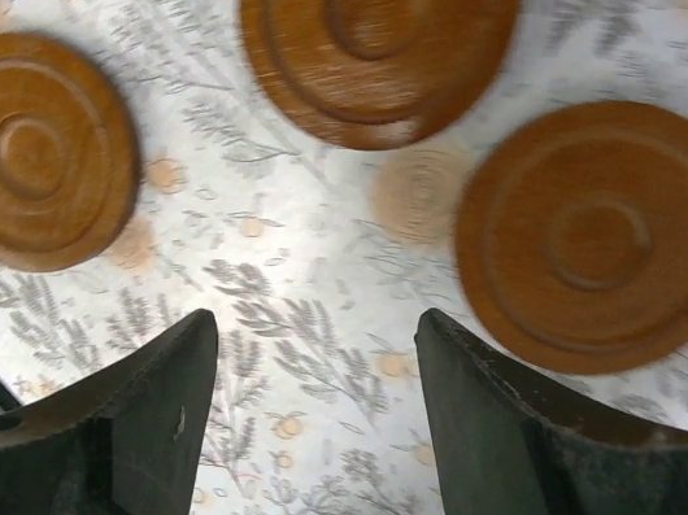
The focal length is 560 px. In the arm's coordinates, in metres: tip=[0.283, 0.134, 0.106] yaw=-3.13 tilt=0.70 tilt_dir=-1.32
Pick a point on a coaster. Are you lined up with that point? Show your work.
Coaster: pixel (602, 231)
Spot straight below the gripper: (364, 248)
Gap right in the picture ~ 0.094 m
Gap up in the picture ~ 0.010 m
Picture right, in the arm's axes = (cos(yaw), sin(yaw)) = (cos(-3.13), sin(-3.13)) = (-1.000, -0.012)
Picture up, in the arm's axes = (-sin(yaw), cos(yaw)) = (0.012, -1.000)
Move = gap right * picture right + gap up * picture up = 0.094 * (-1.000, -0.012) + 0.010 * (0.012, -1.000) = (-0.094, -0.011) m
Goal = tip + move = (0.283, 0.134) + (-0.094, -0.011) = (0.189, 0.123) m
Length of the move = sqrt((-0.094)**2 + (-0.011)**2) = 0.095 m
Lined up (within 0.02 m)? 0.095 >= 0.02, so no
